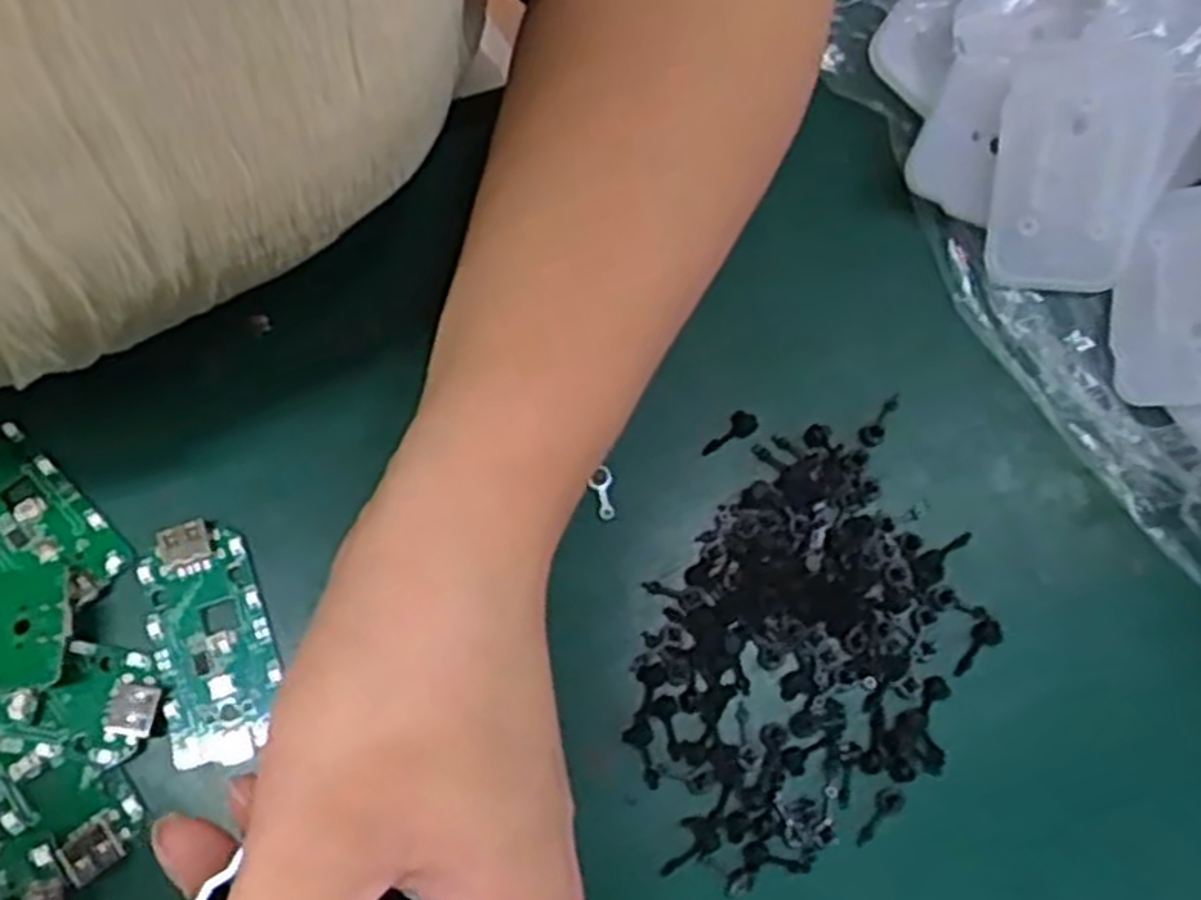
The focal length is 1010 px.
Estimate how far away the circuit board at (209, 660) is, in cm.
27.2
